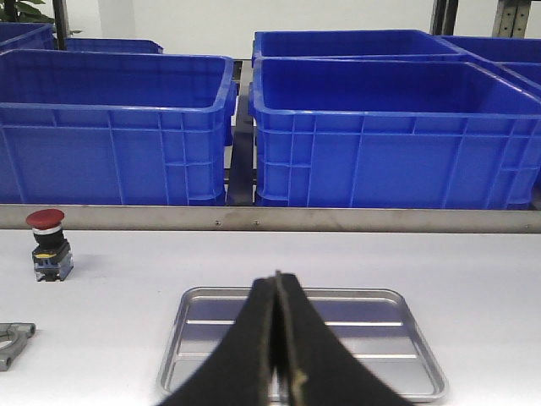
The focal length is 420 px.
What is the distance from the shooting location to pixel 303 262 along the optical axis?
53.2 cm

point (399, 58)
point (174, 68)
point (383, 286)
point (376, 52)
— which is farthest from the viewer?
point (376, 52)

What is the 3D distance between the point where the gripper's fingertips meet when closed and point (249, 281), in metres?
0.383

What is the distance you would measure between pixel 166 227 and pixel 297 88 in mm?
400

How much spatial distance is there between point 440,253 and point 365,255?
0.337 feet

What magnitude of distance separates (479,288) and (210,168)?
0.370 metres

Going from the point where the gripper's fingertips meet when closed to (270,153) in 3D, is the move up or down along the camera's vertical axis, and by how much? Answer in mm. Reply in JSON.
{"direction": "up", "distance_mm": 87}

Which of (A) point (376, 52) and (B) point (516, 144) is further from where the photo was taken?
(A) point (376, 52)

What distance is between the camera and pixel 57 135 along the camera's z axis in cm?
55.0

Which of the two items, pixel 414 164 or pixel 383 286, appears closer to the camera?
pixel 383 286

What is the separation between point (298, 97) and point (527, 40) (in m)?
0.645

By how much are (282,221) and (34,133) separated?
35.4 cm

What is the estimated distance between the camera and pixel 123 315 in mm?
428

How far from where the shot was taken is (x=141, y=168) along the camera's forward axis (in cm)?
57.9

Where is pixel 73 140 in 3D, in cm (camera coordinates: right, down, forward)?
(-25.7, -7.0, 55.6)

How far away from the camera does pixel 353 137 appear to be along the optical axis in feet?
1.835

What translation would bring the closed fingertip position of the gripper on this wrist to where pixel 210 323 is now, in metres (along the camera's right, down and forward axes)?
(-0.060, 0.097, 0.298)

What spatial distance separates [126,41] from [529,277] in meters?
2.135

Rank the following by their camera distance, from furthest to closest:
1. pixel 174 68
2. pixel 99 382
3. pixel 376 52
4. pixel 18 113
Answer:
pixel 376 52, pixel 174 68, pixel 18 113, pixel 99 382

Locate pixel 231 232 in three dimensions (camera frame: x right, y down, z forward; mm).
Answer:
(-53, 56, 604)

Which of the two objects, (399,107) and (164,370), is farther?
(399,107)

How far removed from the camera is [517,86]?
0.670m

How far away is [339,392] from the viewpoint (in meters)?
0.064

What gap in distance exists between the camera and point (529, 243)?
0.592m

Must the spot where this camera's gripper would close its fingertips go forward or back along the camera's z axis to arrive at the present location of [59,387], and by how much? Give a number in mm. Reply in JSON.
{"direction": "forward", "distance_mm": 224}

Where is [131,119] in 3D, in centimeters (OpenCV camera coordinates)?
(-17.7, -9.5, 54.1)

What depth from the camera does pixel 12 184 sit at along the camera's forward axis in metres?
0.587
